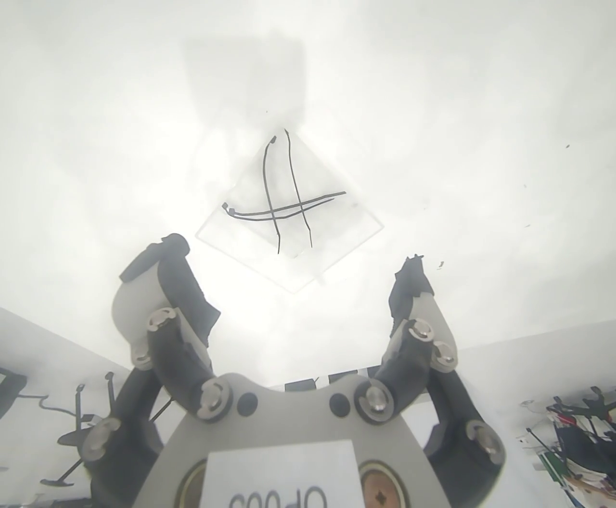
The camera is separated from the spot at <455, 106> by 14cm.
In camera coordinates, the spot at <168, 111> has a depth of 14cm.
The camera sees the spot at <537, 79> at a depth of 13cm.
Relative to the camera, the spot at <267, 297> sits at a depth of 26cm.
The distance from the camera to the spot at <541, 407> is 273cm.
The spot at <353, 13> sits 12cm from the camera.
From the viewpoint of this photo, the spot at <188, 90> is 14cm away.
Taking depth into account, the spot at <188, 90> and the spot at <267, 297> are 20cm apart.
